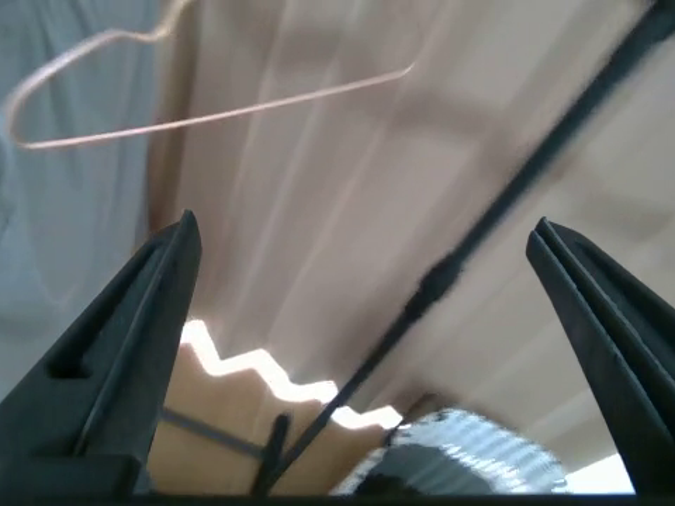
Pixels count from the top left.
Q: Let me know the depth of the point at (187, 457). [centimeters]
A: 93.6 centimeters
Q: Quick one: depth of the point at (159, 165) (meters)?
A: 0.716 meters
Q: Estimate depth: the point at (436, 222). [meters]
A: 0.746 meters
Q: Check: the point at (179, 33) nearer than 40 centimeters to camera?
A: no
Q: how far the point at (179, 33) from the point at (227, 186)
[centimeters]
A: 23.8 centimeters
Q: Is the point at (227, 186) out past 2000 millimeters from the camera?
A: no
